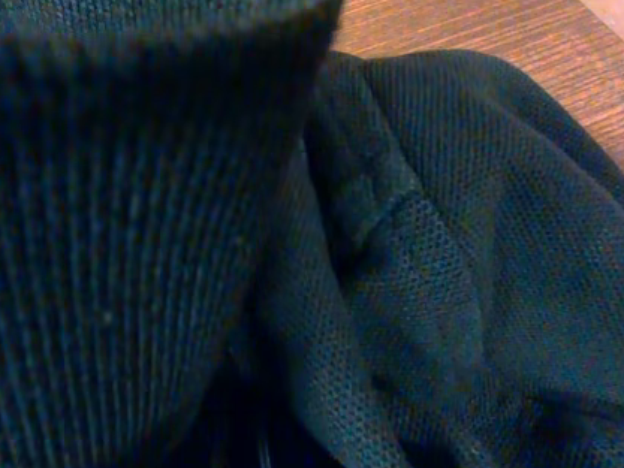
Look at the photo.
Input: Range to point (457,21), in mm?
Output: 254 mm
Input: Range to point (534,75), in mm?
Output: 239 mm
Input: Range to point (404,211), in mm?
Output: 114 mm
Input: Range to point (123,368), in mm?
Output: 60 mm
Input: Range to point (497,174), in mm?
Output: 125 mm
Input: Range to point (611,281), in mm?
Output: 124 mm
